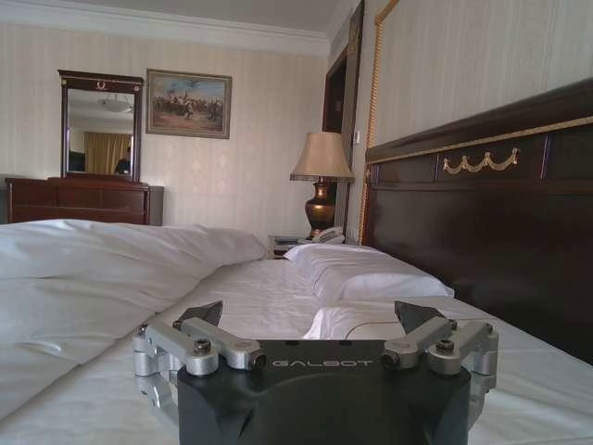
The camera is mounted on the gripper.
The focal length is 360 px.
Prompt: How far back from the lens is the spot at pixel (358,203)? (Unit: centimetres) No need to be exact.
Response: 236 centimetres.

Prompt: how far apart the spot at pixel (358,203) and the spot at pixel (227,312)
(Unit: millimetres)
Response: 1488 millimetres

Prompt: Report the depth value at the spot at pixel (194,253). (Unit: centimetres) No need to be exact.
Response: 109 centimetres or so.

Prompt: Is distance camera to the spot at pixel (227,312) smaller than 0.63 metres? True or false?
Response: False

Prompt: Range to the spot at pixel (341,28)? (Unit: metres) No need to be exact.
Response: Approximately 3.17 metres.

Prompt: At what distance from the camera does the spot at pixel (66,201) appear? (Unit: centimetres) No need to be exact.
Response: Estimated at 307 centimetres.

